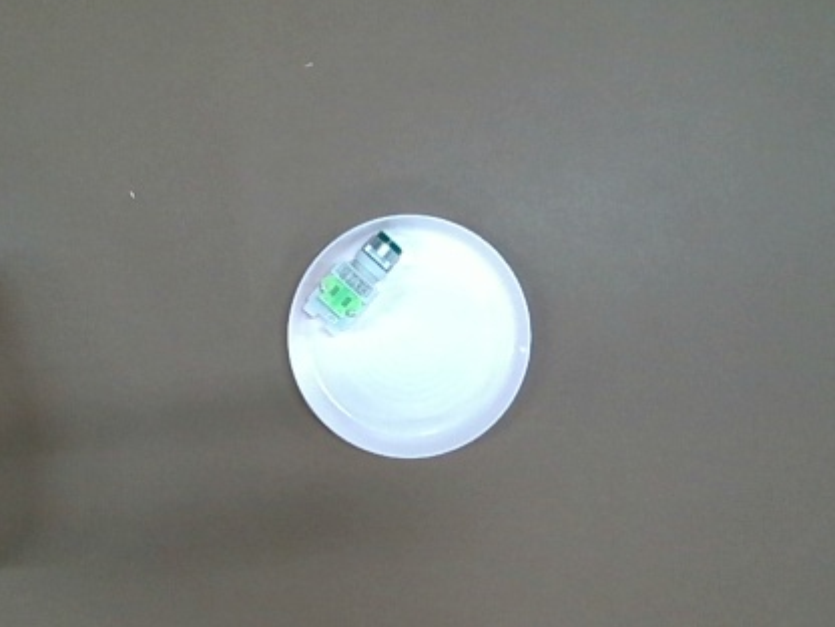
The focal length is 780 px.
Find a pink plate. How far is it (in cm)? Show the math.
Location: (442, 376)
Edges: (408, 216), (408, 459)
Size in the image = 459 - 216 = 243 px
Actual size ≈ 18.5 cm
Distance from the camera = focal length × actual size / size in the image = 780 × 18.5 / 243 = 59.4 cm
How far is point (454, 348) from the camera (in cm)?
60.1
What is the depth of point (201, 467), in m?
0.62
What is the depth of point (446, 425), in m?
0.60
